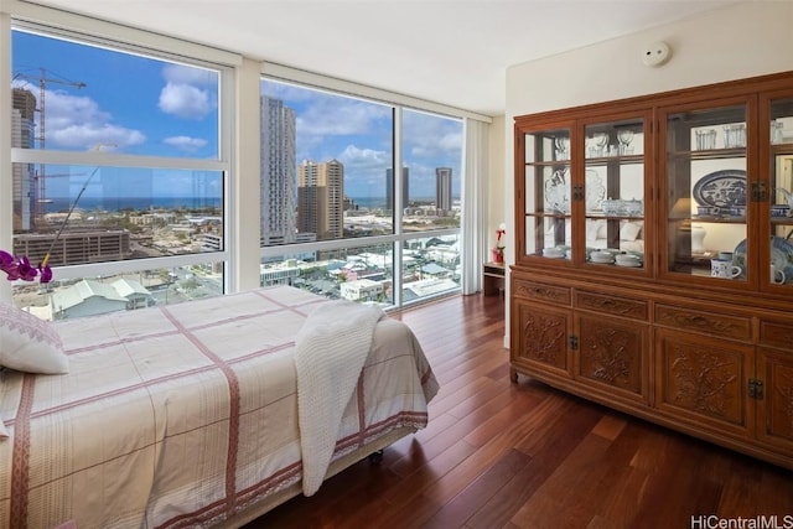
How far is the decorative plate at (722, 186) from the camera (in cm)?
229.3
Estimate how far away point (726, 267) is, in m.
2.24
